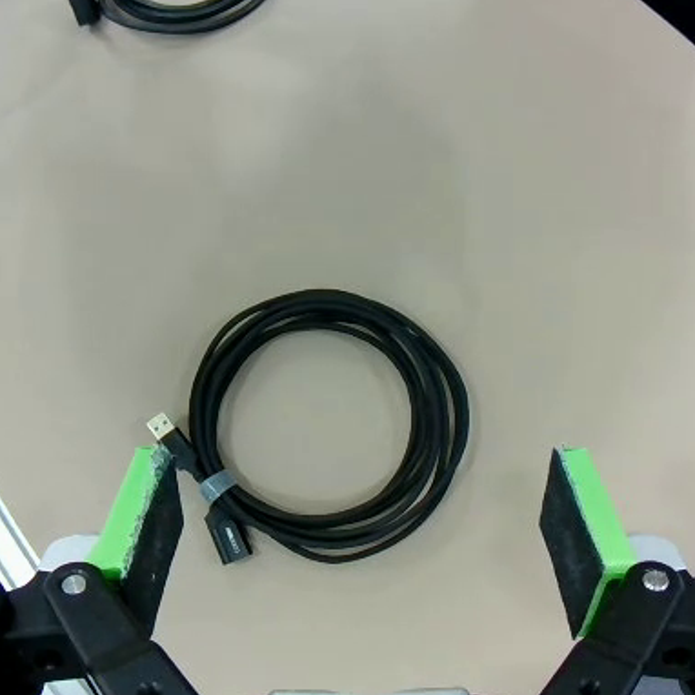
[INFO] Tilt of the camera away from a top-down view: 14°
